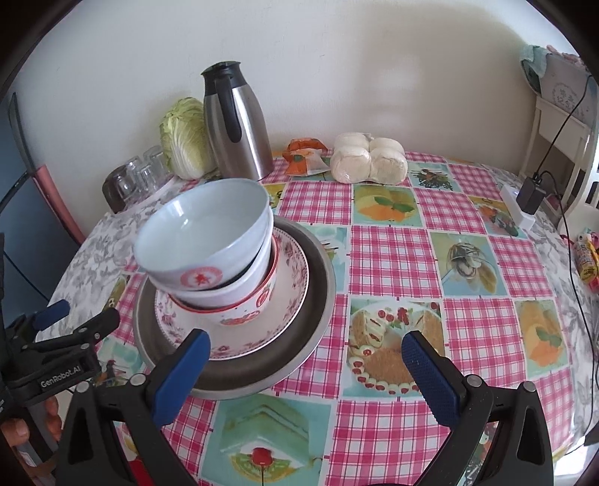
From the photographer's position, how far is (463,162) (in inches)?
17.64

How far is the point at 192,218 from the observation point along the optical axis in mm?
195

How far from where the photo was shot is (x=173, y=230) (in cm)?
18.0

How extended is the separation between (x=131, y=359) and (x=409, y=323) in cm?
36.7

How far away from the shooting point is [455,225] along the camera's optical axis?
1.046 feet

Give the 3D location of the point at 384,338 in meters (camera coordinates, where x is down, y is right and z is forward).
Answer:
(0.082, 0.088, 0.231)

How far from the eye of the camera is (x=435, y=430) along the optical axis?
0.509 ft

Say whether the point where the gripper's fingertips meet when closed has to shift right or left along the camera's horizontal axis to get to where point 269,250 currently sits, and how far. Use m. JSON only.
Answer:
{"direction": "left", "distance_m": 0.029}

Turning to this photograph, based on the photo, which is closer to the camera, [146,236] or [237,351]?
[146,236]

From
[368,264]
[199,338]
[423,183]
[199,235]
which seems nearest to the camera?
[199,338]

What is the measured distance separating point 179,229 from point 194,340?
0.425 ft

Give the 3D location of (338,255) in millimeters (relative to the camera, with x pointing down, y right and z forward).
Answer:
(-11, 47, 311)

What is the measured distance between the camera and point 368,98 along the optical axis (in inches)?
17.54

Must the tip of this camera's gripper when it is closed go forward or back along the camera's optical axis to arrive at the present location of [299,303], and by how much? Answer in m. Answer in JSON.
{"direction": "forward", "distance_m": 0.083}

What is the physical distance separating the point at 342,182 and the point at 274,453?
17.00 inches

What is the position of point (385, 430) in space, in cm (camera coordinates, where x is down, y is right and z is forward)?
(16.0, 7.8, 16.8)

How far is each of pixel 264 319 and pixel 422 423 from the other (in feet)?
0.646

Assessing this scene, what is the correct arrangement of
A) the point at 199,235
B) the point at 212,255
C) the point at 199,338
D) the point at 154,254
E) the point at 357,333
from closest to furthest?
the point at 199,338
the point at 212,255
the point at 154,254
the point at 199,235
the point at 357,333

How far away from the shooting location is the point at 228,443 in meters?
0.169

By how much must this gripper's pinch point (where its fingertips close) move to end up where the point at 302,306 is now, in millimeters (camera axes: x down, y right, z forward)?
(5, -2, 88)

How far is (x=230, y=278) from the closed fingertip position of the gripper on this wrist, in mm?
60

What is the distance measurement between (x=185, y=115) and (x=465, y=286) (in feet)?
1.973

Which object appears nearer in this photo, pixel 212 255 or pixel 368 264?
pixel 212 255

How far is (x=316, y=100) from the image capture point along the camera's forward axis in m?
0.470

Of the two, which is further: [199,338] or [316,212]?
[316,212]

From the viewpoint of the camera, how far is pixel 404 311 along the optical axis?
24.7cm

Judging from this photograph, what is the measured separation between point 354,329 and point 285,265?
0.354ft
